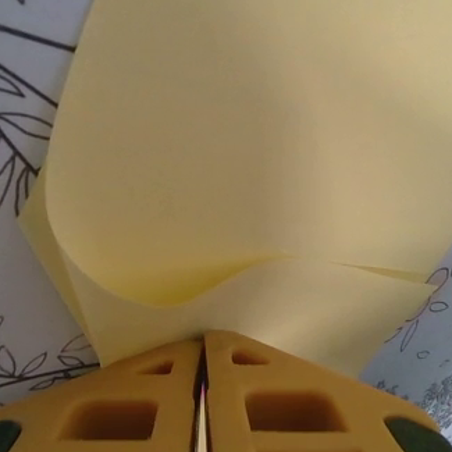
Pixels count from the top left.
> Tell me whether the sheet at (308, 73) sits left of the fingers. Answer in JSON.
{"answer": false}
